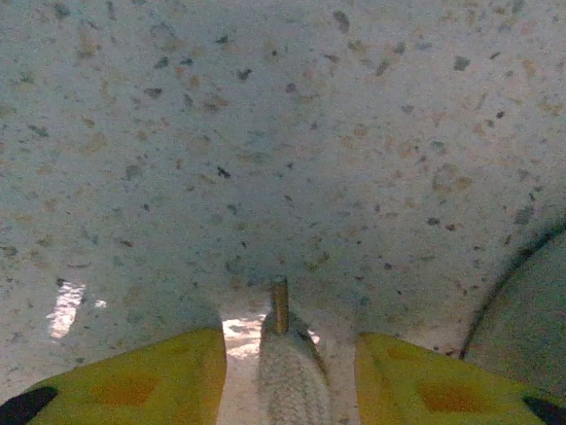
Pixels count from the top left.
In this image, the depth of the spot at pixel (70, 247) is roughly 0.081 metres.
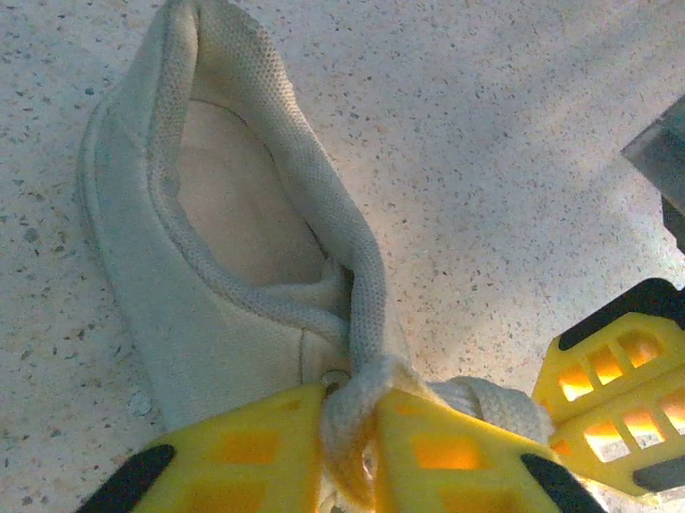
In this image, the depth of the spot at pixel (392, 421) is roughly 0.073 metres.
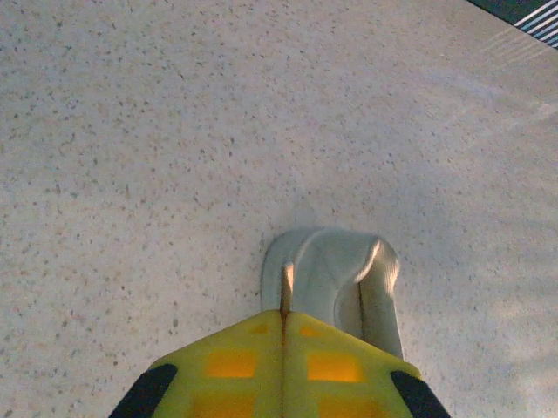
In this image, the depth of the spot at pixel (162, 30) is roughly 0.260 metres.
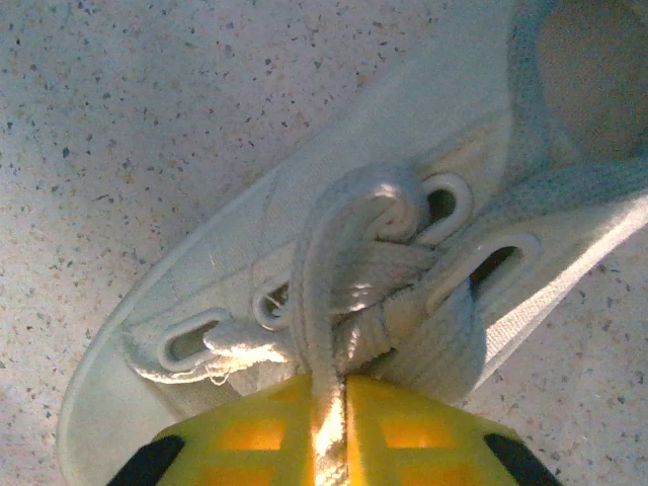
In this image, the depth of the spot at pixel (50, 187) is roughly 0.163 metres.
